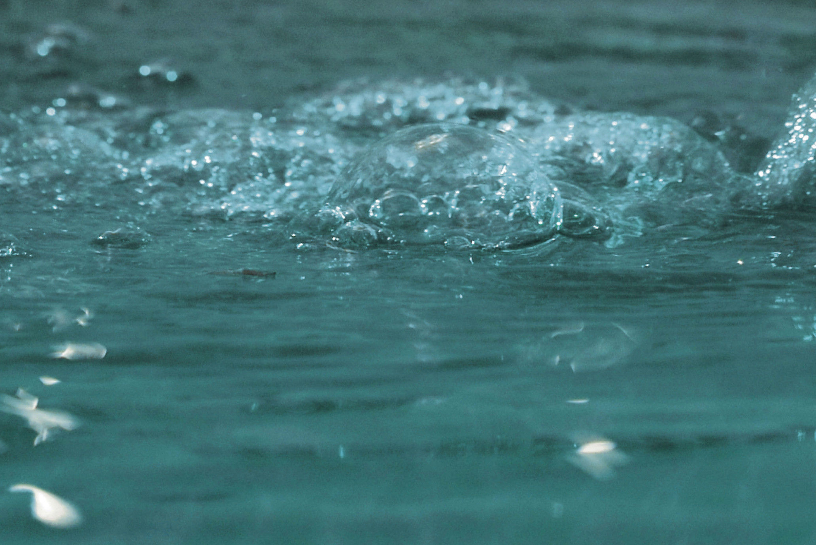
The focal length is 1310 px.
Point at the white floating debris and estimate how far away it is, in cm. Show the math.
Location: (50, 508)
Endpoints: (13, 485), (78, 524)
Size in pixels = sqrt((78 - 13)**2 + (524 - 485)**2) = 76 px
Real size ~ 1.5 cm
Distance = focal length * real size / size in pixels = 1310 * 1.5 / 76 = 25.9 cm
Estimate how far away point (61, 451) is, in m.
0.269
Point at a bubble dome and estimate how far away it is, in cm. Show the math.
Location: (444, 192)
Endpoints: (329, 192), (558, 192)
Size in pixels = 558 - 329 = 229 px
Real size ~ 6.8 cm
Distance = focal length * real size / size in pixels = 1310 * 6.8 / 229 = 38.9 cm
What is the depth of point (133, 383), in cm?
29.1
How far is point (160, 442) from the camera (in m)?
0.272
